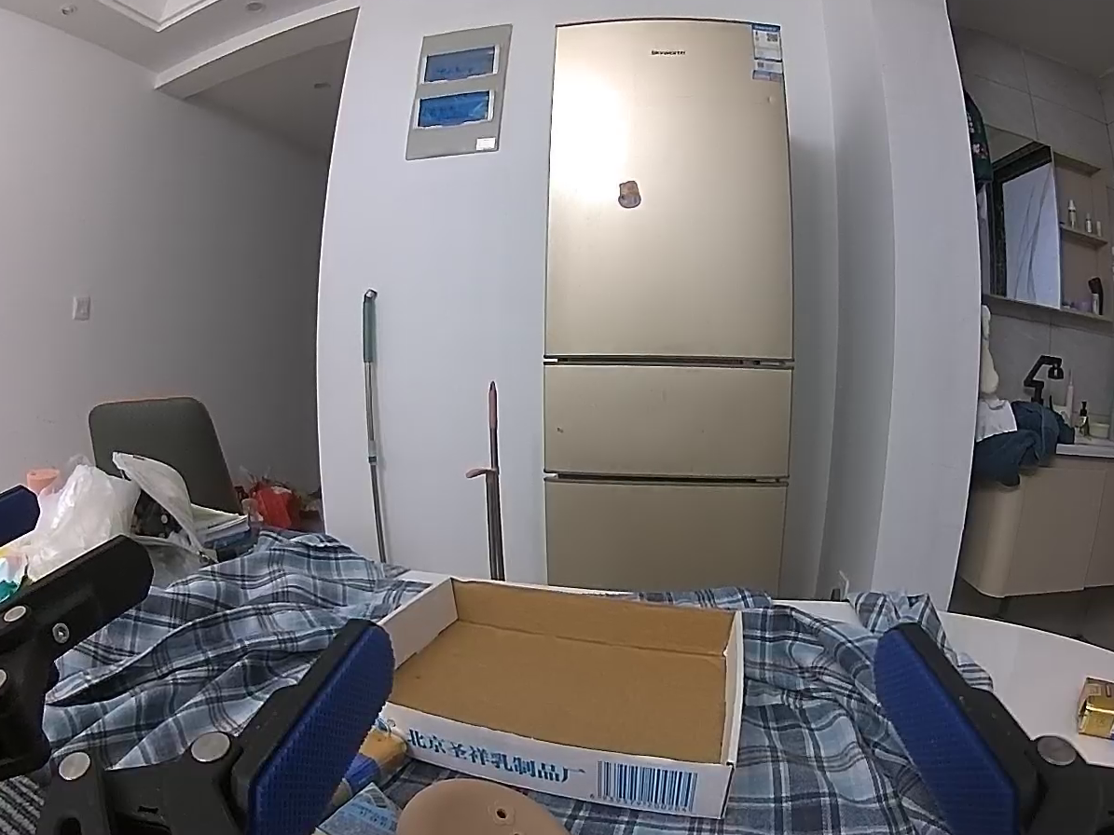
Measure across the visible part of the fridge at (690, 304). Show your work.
Actual size ≈ 51.5 cm
Opposite edges: (546, 302), (791, 307)
Apparent size = √((791 − 546)² + (307 − 302)²) = 245 px
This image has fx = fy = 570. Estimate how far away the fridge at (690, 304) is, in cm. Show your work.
Depth = focal length × actual size ÷ apparent size = 570 × 51.5 ÷ 245 = 119.8 cm
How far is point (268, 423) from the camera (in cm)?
305.2
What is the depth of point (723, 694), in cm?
37.0
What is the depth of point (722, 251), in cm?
112.6
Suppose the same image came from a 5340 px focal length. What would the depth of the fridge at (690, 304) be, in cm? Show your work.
Depth = focal length × actual size ÷ apparent size = 5340 × 51.5 ÷ 245 = 1122.5 cm
